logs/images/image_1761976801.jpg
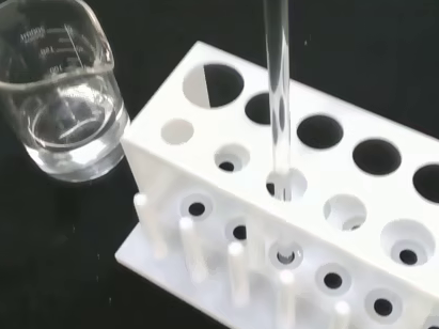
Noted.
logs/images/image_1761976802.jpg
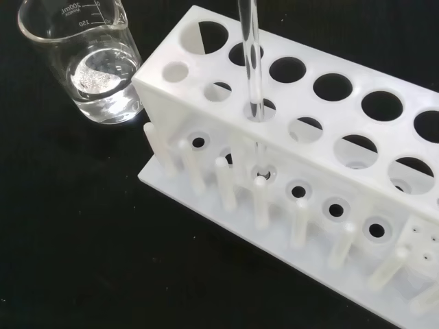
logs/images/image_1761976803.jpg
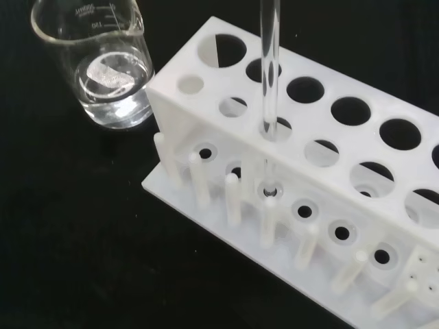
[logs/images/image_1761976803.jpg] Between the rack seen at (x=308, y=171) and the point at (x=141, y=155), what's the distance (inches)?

6.2 inches

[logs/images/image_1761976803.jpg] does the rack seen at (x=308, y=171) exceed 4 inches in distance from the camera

yes

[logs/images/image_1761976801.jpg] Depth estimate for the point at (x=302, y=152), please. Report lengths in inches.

Maybe 11.7 inches.

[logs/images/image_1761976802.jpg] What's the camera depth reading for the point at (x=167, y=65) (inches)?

Looks like 10.2 inches.

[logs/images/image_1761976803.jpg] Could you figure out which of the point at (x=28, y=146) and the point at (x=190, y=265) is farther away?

The point at (x=28, y=146) is the farther one.

